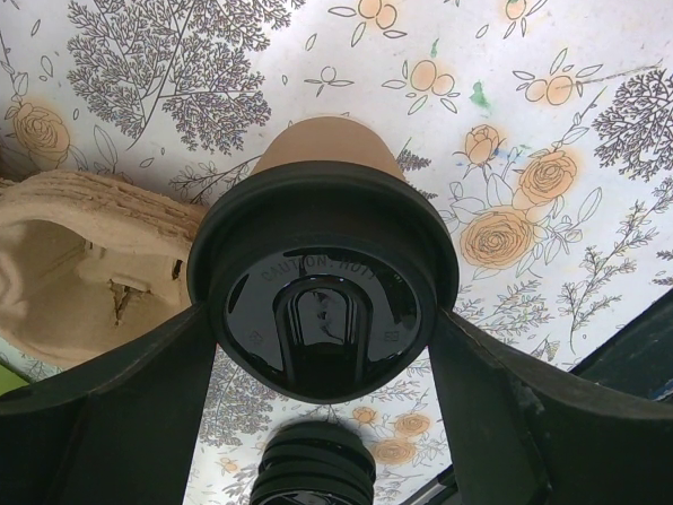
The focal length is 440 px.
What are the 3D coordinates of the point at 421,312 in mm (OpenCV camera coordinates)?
(26, 18, 134)

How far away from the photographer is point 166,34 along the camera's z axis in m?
0.186

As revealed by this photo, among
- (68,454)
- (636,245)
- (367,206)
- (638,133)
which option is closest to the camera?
(68,454)

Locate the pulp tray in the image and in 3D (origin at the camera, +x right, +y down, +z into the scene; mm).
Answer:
[64, 257], at (-131, 2, 208)

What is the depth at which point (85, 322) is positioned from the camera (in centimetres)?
21.4

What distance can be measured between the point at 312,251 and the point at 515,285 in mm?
181

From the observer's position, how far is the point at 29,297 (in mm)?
199

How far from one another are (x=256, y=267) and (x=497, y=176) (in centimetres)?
14.8

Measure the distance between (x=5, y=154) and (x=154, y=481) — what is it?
202 millimetres

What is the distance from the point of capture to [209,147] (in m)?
0.214

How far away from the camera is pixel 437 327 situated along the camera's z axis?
0.137 metres

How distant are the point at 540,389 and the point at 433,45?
6.14 inches

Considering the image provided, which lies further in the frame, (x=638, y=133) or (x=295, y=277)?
(x=638, y=133)

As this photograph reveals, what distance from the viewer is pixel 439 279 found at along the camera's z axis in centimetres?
14.3

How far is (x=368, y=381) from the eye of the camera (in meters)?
0.152

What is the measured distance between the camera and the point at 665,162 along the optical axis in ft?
0.712

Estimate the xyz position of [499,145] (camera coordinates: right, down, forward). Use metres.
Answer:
(0.078, -0.051, 0.213)

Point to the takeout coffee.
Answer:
[326,153]

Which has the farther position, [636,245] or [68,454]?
[636,245]

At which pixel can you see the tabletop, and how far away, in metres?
(561,132), 0.209 metres
